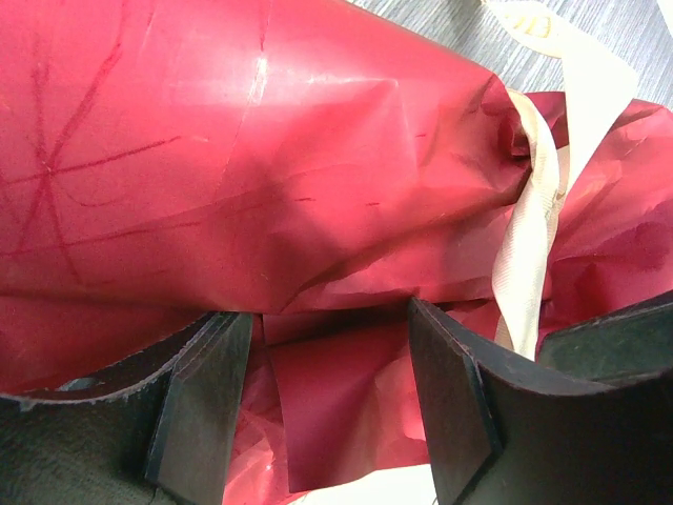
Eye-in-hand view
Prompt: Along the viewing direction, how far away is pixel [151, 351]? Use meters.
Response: Looks like 0.092 m.

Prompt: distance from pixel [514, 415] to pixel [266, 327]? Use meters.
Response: That's roughly 0.086 m.

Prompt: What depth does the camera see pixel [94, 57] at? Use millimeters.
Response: 77 mm or so.

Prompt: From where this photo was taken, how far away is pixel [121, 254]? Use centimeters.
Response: Roughly 9.2 cm from the viewpoint.

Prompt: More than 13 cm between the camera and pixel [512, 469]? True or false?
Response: False.

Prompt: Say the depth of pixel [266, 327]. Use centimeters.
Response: I'd say 13.3 cm.

